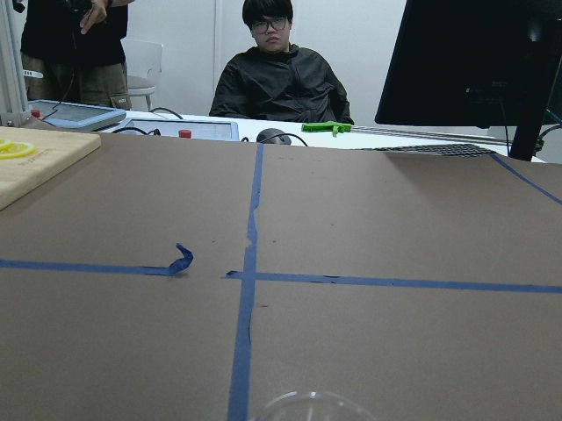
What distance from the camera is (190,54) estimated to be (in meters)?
2.398

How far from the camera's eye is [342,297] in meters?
0.303

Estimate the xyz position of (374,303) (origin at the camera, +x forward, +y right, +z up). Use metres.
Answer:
(0.299, 0.068, -0.069)

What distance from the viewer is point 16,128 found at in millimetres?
578

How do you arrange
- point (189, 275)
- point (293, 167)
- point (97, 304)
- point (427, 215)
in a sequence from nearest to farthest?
point (97, 304) < point (189, 275) < point (427, 215) < point (293, 167)

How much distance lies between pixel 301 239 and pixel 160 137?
38.5 centimetres

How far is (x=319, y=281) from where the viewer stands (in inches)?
12.58

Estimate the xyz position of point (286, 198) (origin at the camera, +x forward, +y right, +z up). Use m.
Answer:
(0.471, 0.005, 0.012)

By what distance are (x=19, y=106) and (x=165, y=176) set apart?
11.85 inches

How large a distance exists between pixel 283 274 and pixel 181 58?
2364 millimetres

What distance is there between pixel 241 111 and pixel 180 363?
149.0 cm

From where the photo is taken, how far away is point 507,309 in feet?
1.005

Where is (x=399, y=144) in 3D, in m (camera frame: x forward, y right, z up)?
(1.184, 0.341, 0.189)

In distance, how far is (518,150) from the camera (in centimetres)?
76.5

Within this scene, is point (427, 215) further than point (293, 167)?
No

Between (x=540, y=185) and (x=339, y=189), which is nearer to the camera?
(x=339, y=189)

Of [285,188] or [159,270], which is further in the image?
[285,188]

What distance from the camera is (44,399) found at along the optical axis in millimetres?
203

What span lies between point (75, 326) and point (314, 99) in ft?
5.078

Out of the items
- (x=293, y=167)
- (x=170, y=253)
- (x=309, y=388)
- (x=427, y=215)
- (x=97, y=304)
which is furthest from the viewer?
(x=293, y=167)

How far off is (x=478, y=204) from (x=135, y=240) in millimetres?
401

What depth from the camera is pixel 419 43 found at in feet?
2.229

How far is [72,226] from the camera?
36.7 cm
